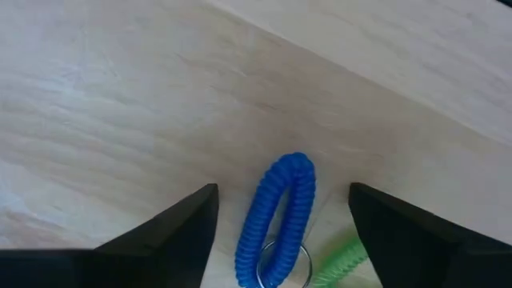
(1) A graduated filter darkens the photo progressively toward its top edge. Which of the blue spring keychain at (x=279, y=216) or the green keychain at (x=340, y=260) gets darkened more?
Solution: The blue spring keychain
(2) Which side should I shove the green keychain at (x=340, y=260) from, left or right, so it slides out of the frame across the closer side edge?
Solution: Left
